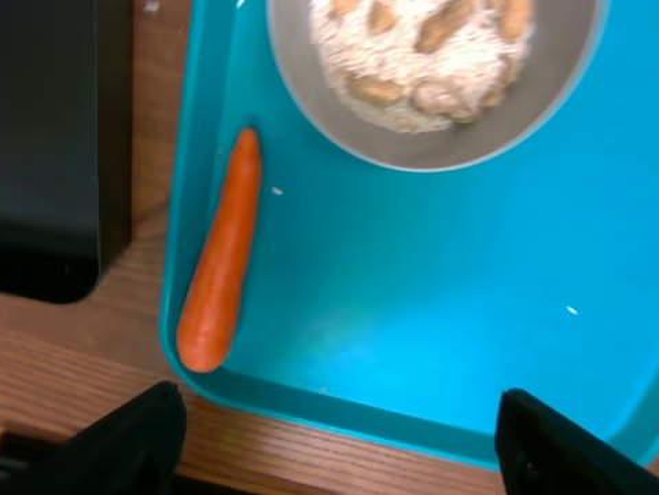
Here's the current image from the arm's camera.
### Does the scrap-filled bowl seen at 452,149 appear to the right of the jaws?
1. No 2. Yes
2

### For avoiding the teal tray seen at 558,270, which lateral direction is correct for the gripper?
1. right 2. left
2

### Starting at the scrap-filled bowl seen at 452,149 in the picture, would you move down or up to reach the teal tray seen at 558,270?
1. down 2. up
1

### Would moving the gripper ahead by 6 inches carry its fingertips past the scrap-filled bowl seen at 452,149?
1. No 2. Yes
2

